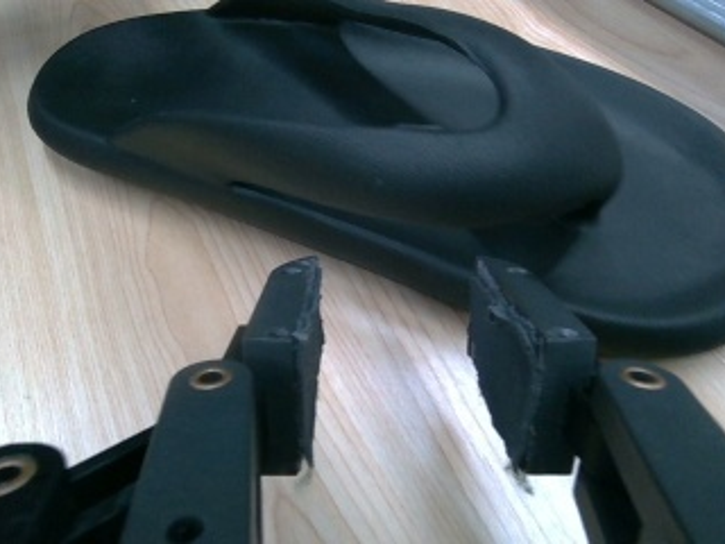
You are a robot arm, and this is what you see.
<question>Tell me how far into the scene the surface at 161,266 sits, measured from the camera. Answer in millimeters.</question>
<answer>183 mm</answer>
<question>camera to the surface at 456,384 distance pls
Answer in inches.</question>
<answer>5.9 in</answer>
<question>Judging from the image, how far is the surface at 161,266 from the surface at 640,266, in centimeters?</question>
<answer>15.9 cm</answer>
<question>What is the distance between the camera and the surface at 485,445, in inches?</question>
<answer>5.5 in</answer>
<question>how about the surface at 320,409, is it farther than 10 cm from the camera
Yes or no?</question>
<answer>yes</answer>
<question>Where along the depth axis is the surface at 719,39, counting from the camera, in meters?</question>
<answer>0.209 m</answer>
